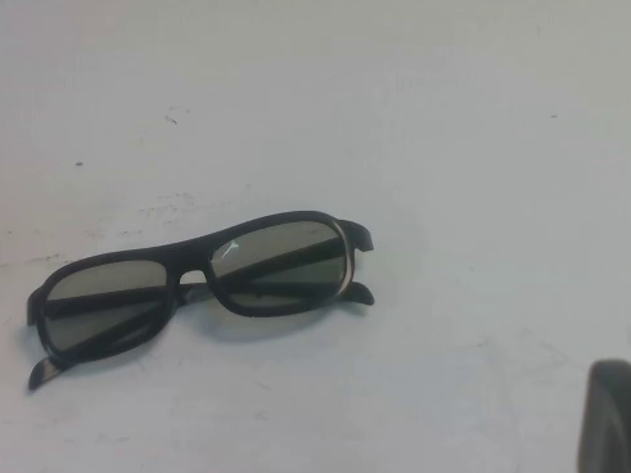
What is the Euclidean distance between the spot at (289, 217) and the spot at (261, 115)?
A) 28.2 cm
B) 14.5 cm
B) 14.5 cm
how far away is the spot at (41, 440) from the camera in this shot
A) 11.4 cm
B) 19.0 cm
C) 31.5 cm
D) 52.2 cm
C) 31.5 cm
checking depth order, the spot at (261, 115) or the spot at (451, 270) nearer the camera?
A) the spot at (451, 270)
B) the spot at (261, 115)
A) the spot at (451, 270)
In three-dimensional space, how far apart are the spot at (41, 440) and the spot at (451, 270)?
A) 38.7 cm
B) 8.9 cm
C) 18.6 cm
C) 18.6 cm
From where this photo was taken, how far away is the spot at (458, 139)?
A) 42.8 cm
B) 87.2 cm
C) 10.3 cm
D) 21.0 cm
A) 42.8 cm
How far does the camera sit from the spot at (586, 103)?
A) 72.3 cm
B) 43.1 cm
B) 43.1 cm
At what distance from the camera does the spot at (289, 217) appear?
A) 11.5 cm
B) 20.3 cm
C) 6.5 cm
D) 35.9 cm
D) 35.9 cm
